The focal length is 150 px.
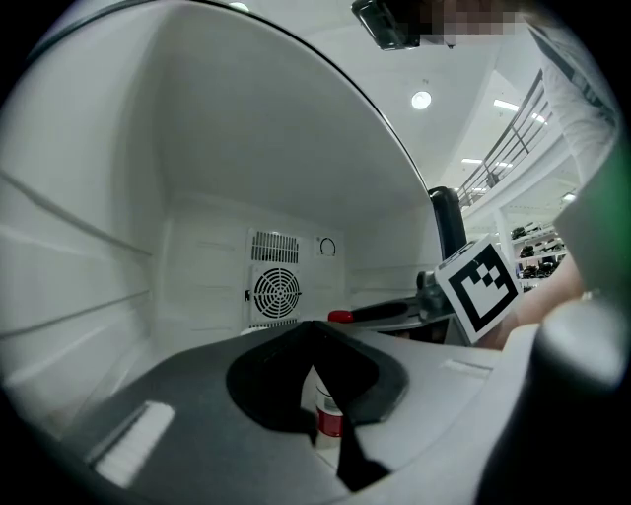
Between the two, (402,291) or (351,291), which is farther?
(351,291)

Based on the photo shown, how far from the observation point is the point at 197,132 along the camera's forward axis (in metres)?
0.085

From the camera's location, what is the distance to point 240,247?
212 millimetres

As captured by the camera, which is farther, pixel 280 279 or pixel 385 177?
pixel 280 279

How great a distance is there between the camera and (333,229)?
0.342 m

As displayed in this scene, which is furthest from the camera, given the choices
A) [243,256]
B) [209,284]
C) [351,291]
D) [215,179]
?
[351,291]

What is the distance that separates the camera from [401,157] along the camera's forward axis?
0.131 metres

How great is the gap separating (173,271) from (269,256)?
0.142m

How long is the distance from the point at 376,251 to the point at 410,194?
13.3 cm

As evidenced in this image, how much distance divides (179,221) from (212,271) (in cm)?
8.2

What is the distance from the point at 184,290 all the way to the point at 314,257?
22.5cm

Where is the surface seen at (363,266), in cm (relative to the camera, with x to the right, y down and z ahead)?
(11.6, 4.2, 31.2)

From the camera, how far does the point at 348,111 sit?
0.088m

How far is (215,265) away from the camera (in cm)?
18.5

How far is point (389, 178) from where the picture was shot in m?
0.166

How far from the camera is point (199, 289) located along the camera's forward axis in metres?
0.166

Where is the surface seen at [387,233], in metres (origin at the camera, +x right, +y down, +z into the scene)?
(0.156, -0.029, 0.277)
